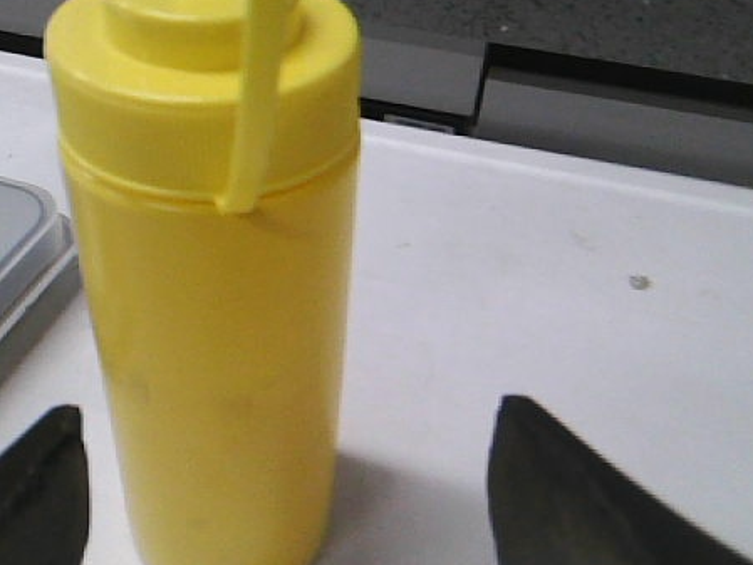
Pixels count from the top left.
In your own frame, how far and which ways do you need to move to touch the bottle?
Left by 19 millimetres, up by 8 millimetres, forward by 48 millimetres.
